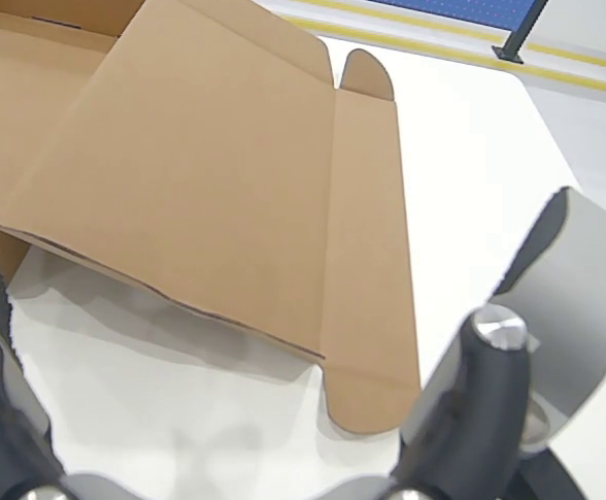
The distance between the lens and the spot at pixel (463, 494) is 71 millimetres.
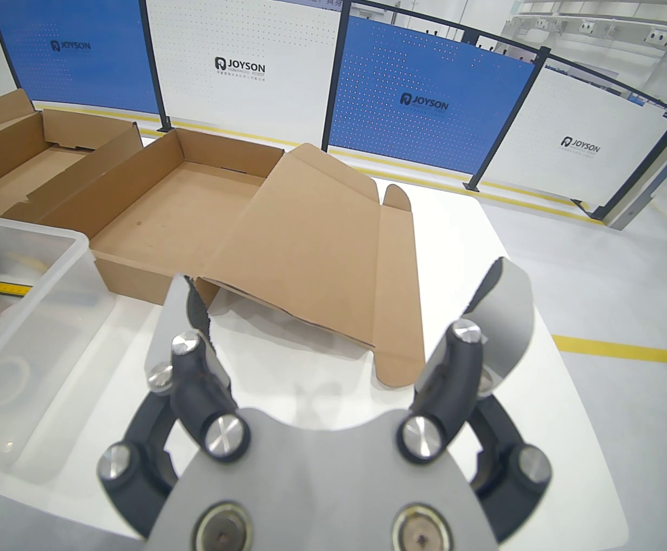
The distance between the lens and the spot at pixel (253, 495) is 52 millimetres.
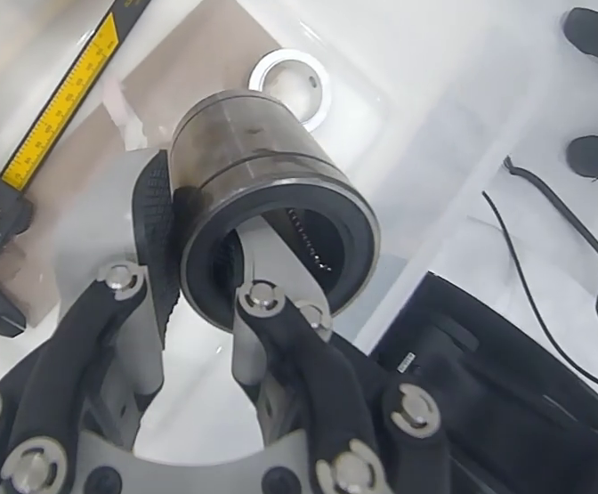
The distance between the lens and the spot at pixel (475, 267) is 788 millimetres.
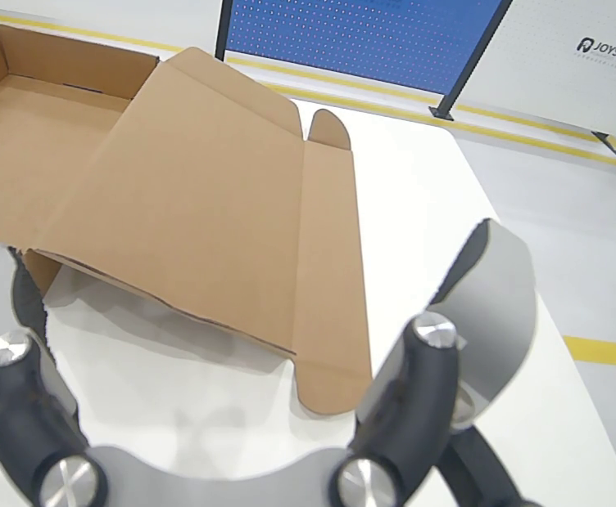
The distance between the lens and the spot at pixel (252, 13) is 2138 millimetres.
